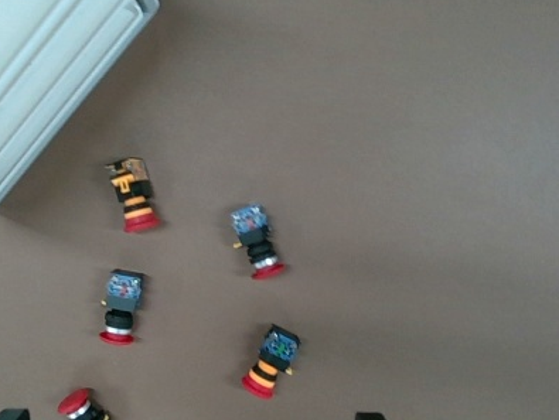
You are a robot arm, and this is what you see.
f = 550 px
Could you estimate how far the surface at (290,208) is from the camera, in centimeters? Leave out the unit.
60.2

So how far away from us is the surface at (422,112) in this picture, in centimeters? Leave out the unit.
60.8

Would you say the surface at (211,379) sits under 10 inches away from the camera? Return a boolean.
False

